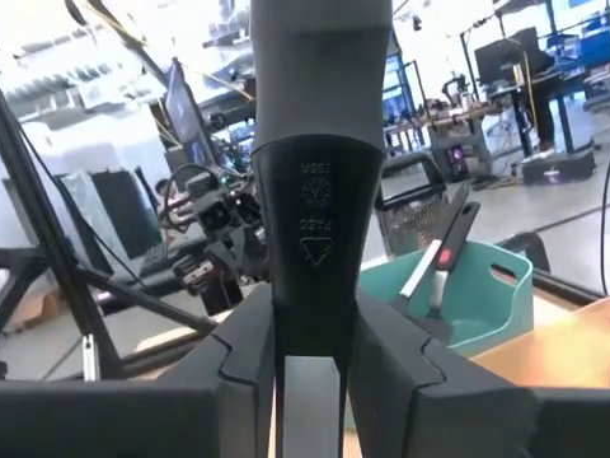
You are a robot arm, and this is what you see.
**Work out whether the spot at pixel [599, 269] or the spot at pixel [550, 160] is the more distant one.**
the spot at pixel [550, 160]

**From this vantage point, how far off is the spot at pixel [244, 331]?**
around 0.07 meters

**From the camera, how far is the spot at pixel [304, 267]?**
around 0.09 meters

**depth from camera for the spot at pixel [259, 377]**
around 0.06 meters

